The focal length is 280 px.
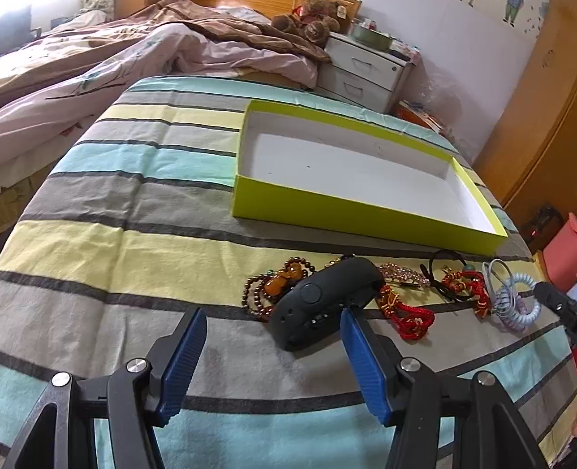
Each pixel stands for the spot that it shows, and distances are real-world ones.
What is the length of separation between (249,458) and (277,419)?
0.079ft

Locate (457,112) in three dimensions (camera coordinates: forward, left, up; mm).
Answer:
(1319, -1028, 738)

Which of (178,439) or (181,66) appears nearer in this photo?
(178,439)

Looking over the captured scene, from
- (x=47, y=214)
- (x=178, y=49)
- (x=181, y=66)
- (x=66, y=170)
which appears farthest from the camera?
(x=181, y=66)

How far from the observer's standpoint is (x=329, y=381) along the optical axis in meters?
0.13

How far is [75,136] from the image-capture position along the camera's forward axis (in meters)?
0.45

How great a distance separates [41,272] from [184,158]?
15.0 cm

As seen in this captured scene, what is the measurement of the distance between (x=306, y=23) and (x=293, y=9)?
1.289 ft

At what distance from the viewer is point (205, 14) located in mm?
1277

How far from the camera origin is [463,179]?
30.0cm

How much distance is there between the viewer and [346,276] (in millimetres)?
114

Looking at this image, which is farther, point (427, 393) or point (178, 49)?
point (178, 49)

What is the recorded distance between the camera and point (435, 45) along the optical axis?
3.815ft

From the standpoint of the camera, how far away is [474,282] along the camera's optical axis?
0.19 meters

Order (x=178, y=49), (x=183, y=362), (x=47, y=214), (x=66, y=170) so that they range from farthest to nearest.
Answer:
(x=178, y=49)
(x=66, y=170)
(x=47, y=214)
(x=183, y=362)

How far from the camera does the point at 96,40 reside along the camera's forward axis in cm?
71.8

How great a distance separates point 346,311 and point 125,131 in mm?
258

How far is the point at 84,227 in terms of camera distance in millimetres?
142

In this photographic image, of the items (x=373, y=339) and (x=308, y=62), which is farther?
(x=308, y=62)

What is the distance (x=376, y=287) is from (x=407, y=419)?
7.5 centimetres

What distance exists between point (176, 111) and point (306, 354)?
0.934ft

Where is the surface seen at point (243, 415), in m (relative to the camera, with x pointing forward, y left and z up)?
(0.106, 0.020, -0.084)

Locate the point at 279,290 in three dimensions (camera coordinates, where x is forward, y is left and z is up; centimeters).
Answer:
(14.6, 0.5, -3.0)
